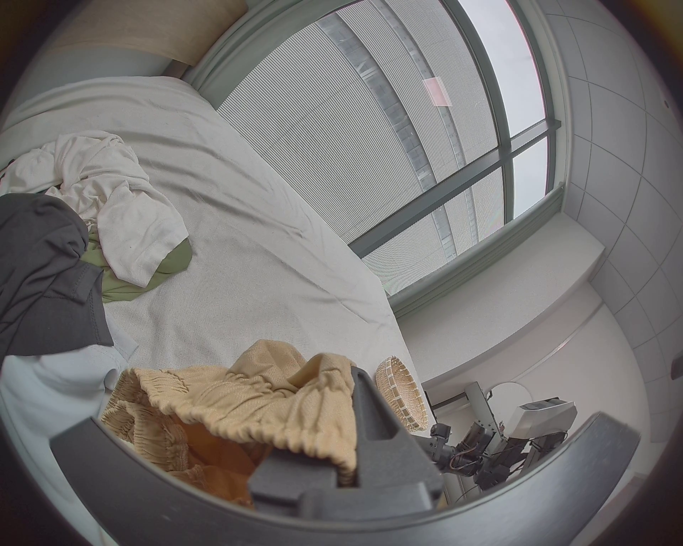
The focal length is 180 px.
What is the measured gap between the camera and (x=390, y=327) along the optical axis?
42.08 inches

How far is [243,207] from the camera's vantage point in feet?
1.493

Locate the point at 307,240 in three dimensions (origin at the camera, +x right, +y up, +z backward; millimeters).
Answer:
(-132, 129, -728)

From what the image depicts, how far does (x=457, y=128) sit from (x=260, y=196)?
142.7cm

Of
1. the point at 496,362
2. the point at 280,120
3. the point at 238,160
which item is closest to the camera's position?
the point at 238,160

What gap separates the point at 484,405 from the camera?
1370mm

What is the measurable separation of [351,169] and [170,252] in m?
1.150

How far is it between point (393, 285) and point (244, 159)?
5.324 feet

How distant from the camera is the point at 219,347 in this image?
0.746 feet

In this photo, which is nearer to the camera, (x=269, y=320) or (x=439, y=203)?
(x=269, y=320)

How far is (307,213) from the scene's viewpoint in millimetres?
957

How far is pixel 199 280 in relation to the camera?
0.253 metres

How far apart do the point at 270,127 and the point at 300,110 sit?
19.0cm

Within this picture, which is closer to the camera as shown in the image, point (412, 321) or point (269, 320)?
point (269, 320)

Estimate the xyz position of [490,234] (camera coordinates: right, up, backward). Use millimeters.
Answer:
(1618, 422, -1635)

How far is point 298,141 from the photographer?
3.007ft

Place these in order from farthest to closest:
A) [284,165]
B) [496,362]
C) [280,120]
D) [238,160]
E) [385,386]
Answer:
[496,362], [284,165], [280,120], [238,160], [385,386]

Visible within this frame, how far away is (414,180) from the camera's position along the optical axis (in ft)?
4.059

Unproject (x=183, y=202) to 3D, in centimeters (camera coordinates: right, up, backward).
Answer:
(-31.1, 14.0, -28.3)

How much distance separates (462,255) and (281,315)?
1.842m

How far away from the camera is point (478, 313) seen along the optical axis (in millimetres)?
1631

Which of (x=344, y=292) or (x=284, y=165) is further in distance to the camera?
(x=284, y=165)

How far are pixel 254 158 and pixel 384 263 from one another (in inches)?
49.70
